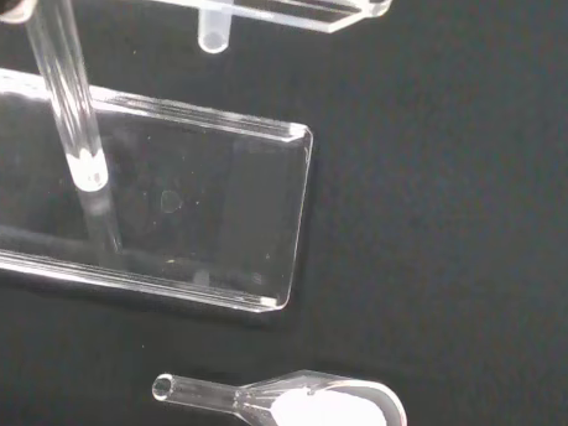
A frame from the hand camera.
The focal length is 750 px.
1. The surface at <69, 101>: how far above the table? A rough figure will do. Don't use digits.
Three inches.
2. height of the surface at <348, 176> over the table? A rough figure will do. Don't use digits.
Zero inches.
